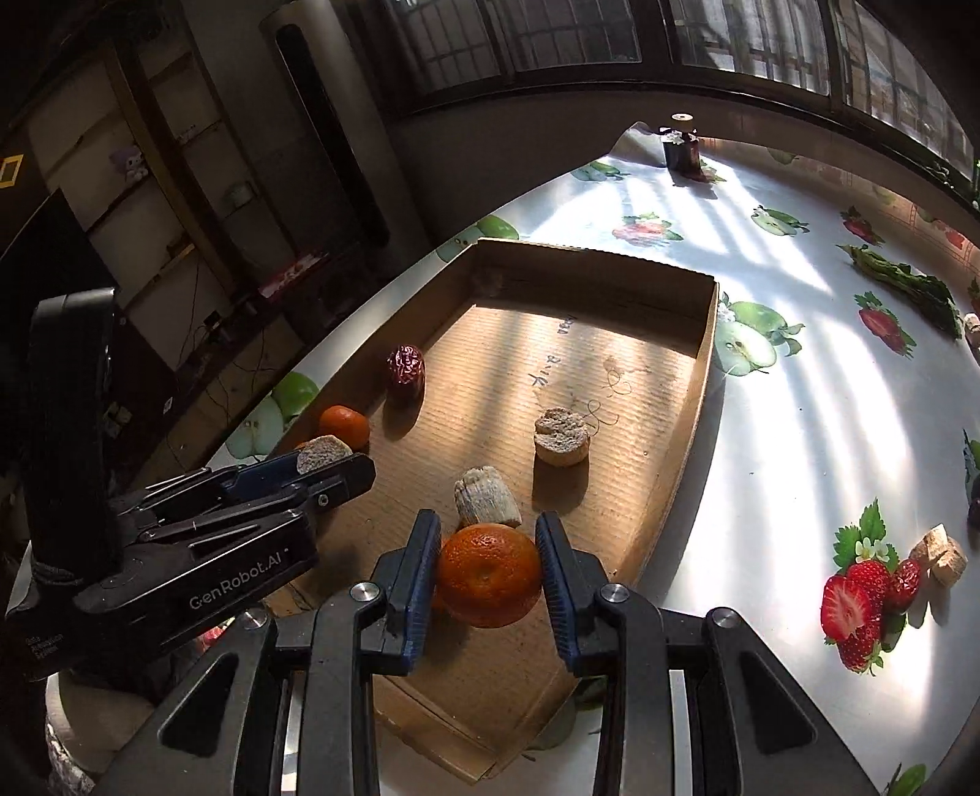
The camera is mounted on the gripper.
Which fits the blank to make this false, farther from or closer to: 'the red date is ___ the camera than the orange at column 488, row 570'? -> closer to
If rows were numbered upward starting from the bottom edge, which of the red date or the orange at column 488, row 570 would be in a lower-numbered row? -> the orange
